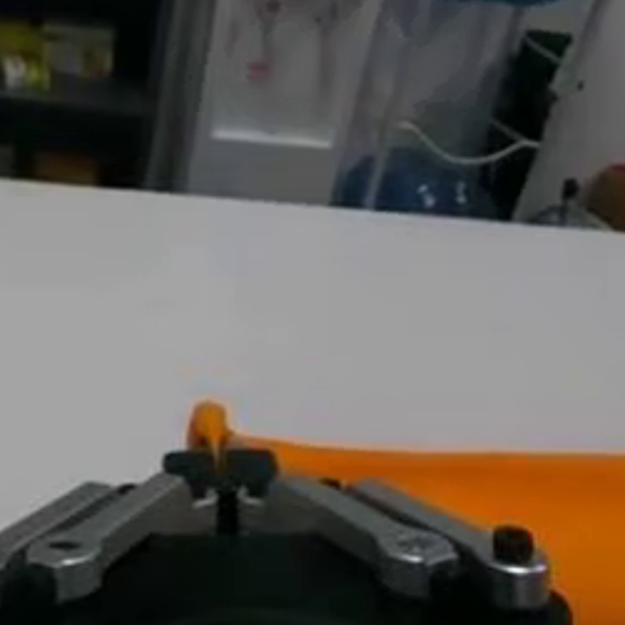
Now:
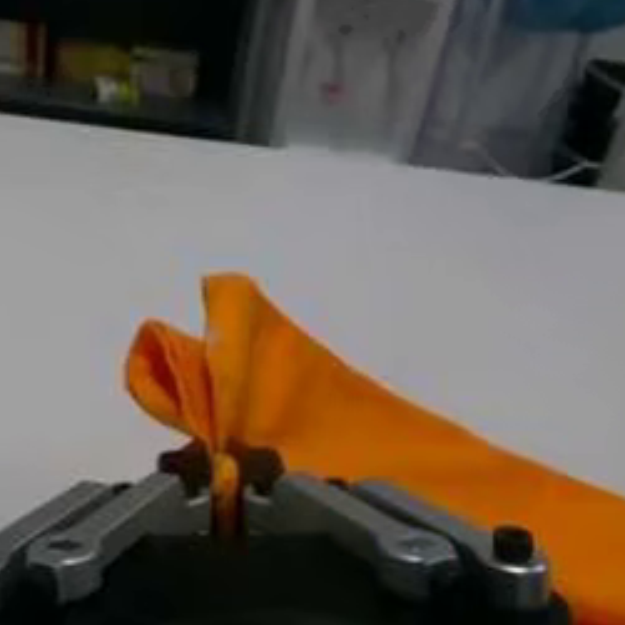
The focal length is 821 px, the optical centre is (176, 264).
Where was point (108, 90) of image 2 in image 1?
[16, 73]
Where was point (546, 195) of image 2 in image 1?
[529, 241]
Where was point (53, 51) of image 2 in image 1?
out of view
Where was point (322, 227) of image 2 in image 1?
[269, 319]
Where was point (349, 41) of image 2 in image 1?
[278, 17]
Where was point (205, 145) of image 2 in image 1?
[116, 195]
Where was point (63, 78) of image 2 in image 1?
out of view
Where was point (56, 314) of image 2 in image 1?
out of view
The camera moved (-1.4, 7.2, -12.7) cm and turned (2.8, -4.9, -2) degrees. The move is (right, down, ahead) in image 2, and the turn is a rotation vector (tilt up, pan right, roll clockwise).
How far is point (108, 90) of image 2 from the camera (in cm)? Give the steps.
In image 1: (16, 73)
Lens distortion: small
Corrected for the turn = (16, 73) rotated by (-2.8, 4.9, 2) degrees = (95, 113)
Disparity in y = 113 - 90 = 23 px
Pixels from centre = 113 - 264 = -151 px
Depth = (focal length * move down - pixels from centre * move ahead) / disparity = (821 * 7.2 - (-151) * (-12.7)) / 23 = (5911.2 - 1917.7) / 23 = 3993.5 / 23 = 173.6 cm
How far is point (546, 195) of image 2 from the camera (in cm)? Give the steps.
In image 1: (529, 241)
Lens distortion: small
Corrected for the turn = (529, 241) rotated by (-2.8, 4.9, 2) degrees = (616, 295)
Disparity in y = 295 - 195 = 100 px
Pixels from centre = 295 - 264 = 31 px
Depth = (focal length * move down - pixels from centre * move ahead) / disparity = (821 * 7.2 - 31 * (-12.7)) / 100 = (5911.2 - (-393.7)) / 100 = 6304.9 / 100 = 63.0 cm
